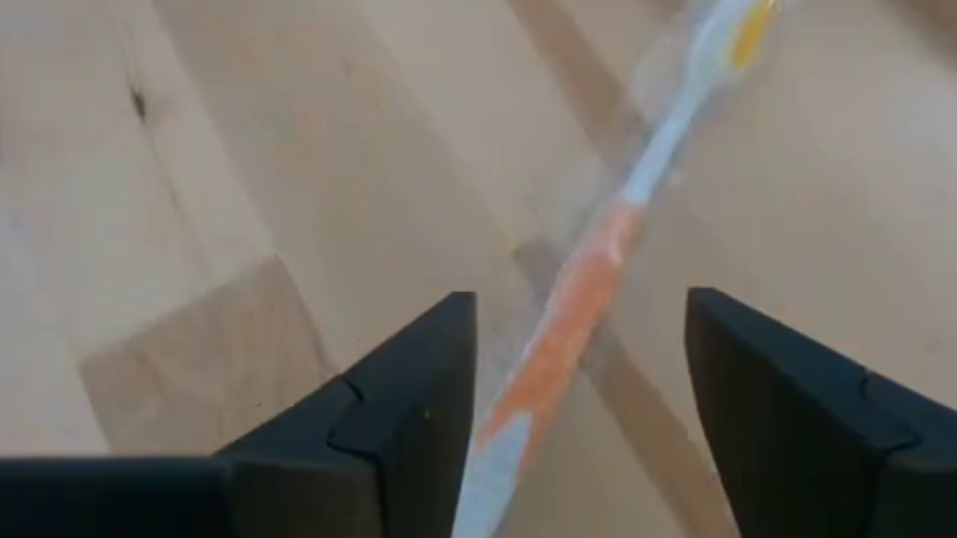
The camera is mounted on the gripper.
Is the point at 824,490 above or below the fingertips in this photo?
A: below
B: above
A

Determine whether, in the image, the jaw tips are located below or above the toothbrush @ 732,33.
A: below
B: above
A

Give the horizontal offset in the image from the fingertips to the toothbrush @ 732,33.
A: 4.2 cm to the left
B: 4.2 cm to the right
B

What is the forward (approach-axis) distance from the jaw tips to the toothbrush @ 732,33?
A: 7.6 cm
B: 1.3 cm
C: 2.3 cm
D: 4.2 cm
A

